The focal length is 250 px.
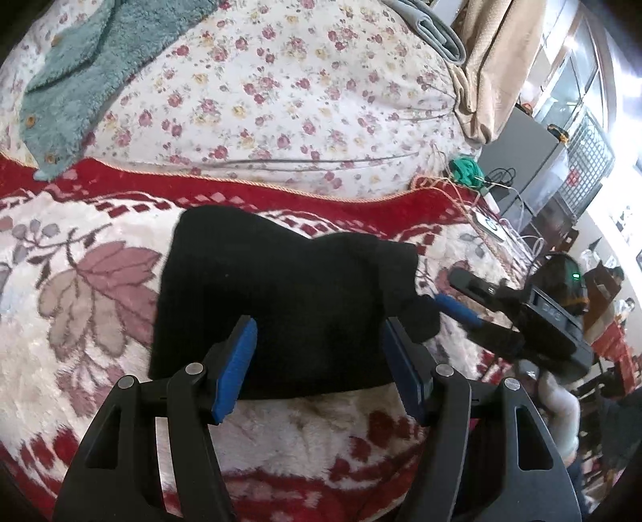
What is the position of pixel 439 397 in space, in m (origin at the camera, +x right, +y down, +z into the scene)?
(0.040, 0.044, 0.065)

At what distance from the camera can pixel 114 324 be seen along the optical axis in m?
0.146

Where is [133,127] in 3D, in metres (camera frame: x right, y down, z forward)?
(-0.314, -0.229, 0.284)

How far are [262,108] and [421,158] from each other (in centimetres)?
42.7

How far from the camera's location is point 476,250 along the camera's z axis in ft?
1.428

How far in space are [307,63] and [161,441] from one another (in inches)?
23.98

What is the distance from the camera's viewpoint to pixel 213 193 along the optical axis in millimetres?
350

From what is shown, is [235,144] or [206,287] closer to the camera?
[206,287]

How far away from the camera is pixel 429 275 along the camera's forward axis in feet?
1.511

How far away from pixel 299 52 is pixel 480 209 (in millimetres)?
595

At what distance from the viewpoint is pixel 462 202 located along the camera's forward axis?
53.9cm

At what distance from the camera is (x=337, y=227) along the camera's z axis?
424 mm

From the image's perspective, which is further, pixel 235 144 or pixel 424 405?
pixel 235 144

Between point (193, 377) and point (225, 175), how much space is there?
1.351 ft

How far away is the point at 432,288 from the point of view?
1.369 ft

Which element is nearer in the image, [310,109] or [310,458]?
[310,458]

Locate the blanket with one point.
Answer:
[80,341]

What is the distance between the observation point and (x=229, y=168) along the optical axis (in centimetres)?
40.1
